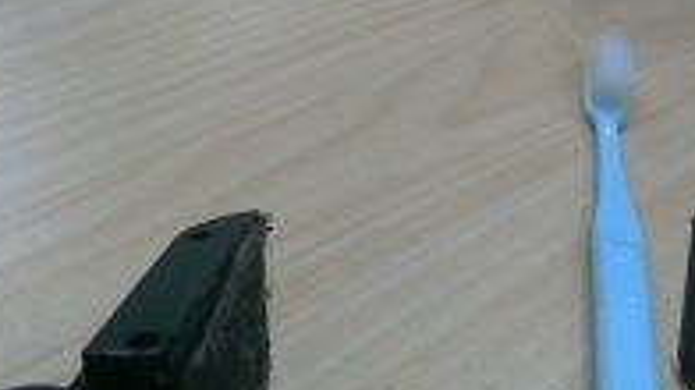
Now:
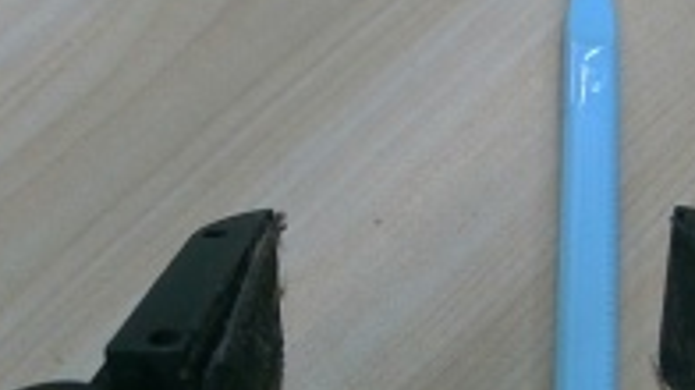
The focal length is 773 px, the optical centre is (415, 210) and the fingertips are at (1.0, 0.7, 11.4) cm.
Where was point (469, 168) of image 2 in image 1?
[494, 349]
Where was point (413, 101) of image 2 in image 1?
[435, 279]
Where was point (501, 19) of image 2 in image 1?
[528, 223]
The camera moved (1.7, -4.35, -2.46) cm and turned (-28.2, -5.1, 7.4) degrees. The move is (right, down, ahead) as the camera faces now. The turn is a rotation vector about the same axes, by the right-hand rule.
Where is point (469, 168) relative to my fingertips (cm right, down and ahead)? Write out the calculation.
Match in image 1: (494, 349)
Lens distortion: small
With the camera's turn undone = (494, 349) rotated by (28.2, 5.1, -7.4) degrees = (562, -58)
Shift in y = -58 - 168 = -226 px
Pixels from centre = -58 - 210 = -268 px
Depth = (focal length * move down - pixels from centre * move ahead) / shift = (773 * (-4.35) - (-268) * (-2.46)) / (-226) = (-3362.55 - 659.28) / (-226) = -4021.83 / (-226) = 17.8 cm
Right of the camera = (x - centre x) * depth / focal length = (469 - 415) * 17.8 / 773 = 1.2 cm
Down from the camera = (y - centre y) * depth / focal length = (168 - 210) * 17.8 / 773 = -1.0 cm
Offset = (right, down, depth) - fingertips = (1.2, -1.0, 17.8) - (1.0, 0.7, 11.4) = (0.2, -1.7, 6.4) cm
Would the fingertips close on that exact spot? no
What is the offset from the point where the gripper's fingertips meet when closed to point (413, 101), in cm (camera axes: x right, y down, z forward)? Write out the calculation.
Match in image 1: (435, 279)
Lens distortion: small
With the camera's turn undone = (435, 279) rotated by (28.2, 5.1, -7.4) degrees = (493, -128)
Shift in y = -128 - 101 = -229 px
Pixels from centre = -128 - 210 = -338 px
Depth = (focal length * move down - pixels from centre * move ahead) / shift = (773 * (-4.35) - (-338) * (-2.46)) / (-229) = (-3362.55 - 831.48) / (-229) = -4194.03 / (-229) = 18.3 cm
Right of the camera = (x - centre x) * depth / focal length = (413 - 415) * 18.3 / 773 = 0.0 cm
Down from the camera = (y - centre y) * depth / focal length = (101 - 210) * 18.3 / 773 = -2.6 cm
Offset = (right, down, depth) - fingertips = (0.0, -2.6, 18.3) - (1.0, 0.7, 11.4) = (-1.0, -3.3, 6.9) cm
Would the fingertips close on that exact spot? no
